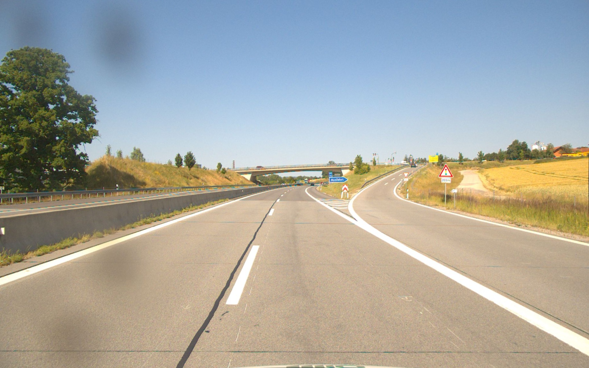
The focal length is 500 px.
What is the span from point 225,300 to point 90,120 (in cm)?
6562

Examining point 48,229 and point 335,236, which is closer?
point 48,229

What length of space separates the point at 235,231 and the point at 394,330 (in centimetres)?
1093

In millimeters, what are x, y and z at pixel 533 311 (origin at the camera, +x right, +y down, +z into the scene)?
(2861, 1523, 6049)

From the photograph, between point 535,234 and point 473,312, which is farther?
point 535,234

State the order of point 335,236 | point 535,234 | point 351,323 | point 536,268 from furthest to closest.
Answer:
point 535,234
point 335,236
point 536,268
point 351,323

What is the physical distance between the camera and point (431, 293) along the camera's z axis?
23.0 ft

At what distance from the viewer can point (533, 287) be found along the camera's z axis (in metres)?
7.50

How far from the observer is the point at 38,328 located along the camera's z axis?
16.9 feet

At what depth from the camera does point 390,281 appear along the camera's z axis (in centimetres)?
780

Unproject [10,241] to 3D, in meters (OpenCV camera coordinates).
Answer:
(-5.73, 1.14, 9.83)

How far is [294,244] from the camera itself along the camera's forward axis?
12.4 meters

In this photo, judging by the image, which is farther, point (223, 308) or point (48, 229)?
point (48, 229)

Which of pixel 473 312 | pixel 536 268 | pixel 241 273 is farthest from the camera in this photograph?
pixel 536 268

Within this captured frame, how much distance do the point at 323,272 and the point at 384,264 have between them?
151 cm

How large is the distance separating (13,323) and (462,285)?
19.9 ft

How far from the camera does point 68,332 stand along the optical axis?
502 cm

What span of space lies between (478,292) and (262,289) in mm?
3133

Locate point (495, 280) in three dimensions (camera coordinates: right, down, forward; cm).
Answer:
(317, 153, 798)

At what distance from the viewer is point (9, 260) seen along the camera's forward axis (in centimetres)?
914

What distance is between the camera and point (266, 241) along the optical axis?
13.1 meters

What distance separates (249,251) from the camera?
11161mm

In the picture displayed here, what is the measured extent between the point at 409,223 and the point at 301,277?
12.1 metres
